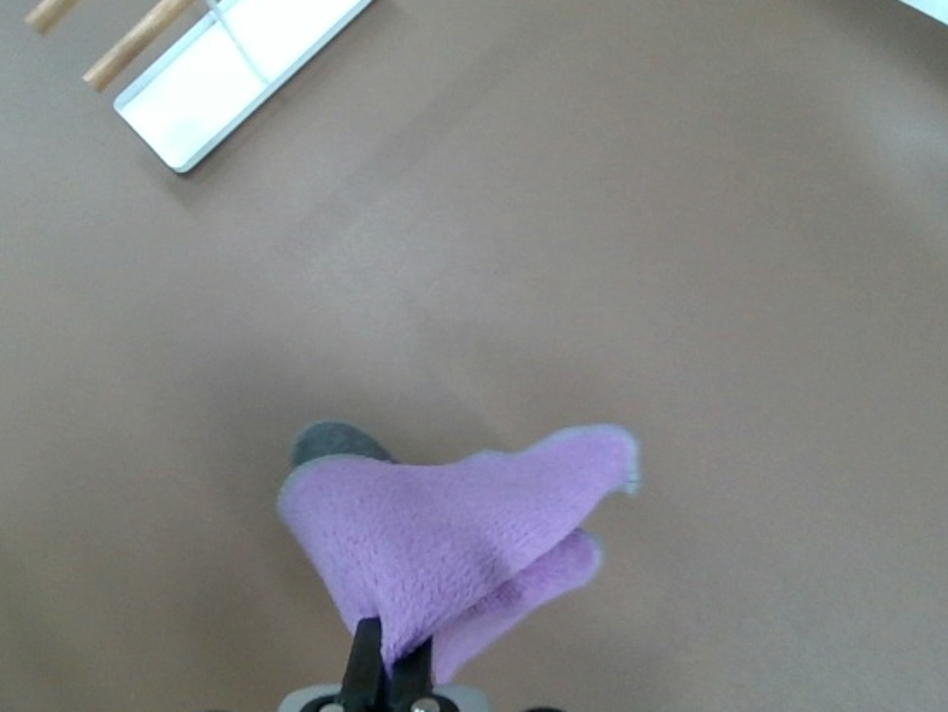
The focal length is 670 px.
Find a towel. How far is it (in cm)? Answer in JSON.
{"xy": [454, 528], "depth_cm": 16.7}
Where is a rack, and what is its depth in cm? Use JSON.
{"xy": [240, 71], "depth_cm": 57.4}
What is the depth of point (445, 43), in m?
0.548
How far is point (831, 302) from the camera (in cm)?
44.5
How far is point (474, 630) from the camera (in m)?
0.161
